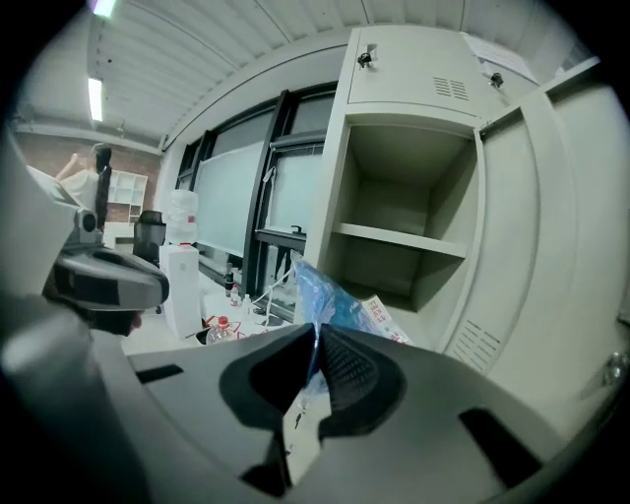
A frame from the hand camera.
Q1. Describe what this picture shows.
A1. A wide-angle view from a gripper shows it holding a shiny packet in front of an open, empty metal locker, with windows, a water dispenser and a person with long dark hair off to the left.

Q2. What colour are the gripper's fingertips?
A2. The gripper's fingertips are black.

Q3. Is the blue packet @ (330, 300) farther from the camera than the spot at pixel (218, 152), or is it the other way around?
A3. the spot at pixel (218, 152)

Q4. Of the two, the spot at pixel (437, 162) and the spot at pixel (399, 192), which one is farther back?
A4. the spot at pixel (399, 192)

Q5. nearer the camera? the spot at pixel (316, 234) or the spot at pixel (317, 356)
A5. the spot at pixel (317, 356)

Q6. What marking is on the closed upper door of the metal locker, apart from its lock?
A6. Rows of narrow vent slots

